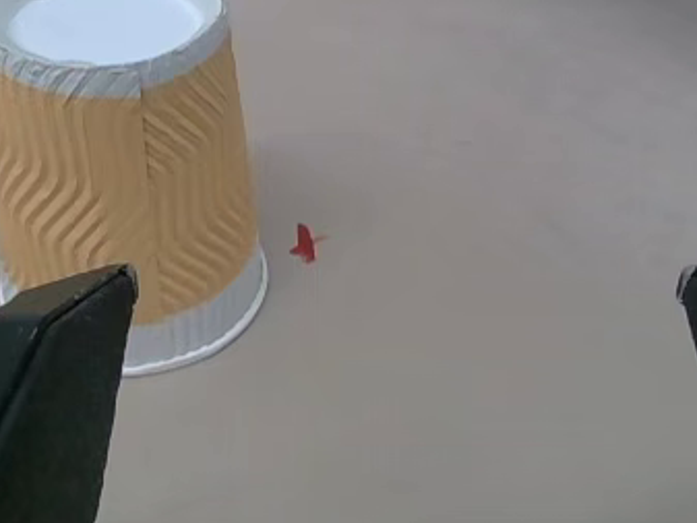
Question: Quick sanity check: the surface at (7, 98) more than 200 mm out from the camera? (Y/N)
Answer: N

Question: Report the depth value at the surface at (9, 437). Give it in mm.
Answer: roughly 65 mm

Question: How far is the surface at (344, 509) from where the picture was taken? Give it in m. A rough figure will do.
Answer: roughly 0.19 m

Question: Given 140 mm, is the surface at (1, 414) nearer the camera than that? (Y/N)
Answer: Y

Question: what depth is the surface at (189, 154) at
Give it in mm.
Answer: roughly 183 mm

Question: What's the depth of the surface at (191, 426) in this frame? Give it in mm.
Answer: roughly 201 mm

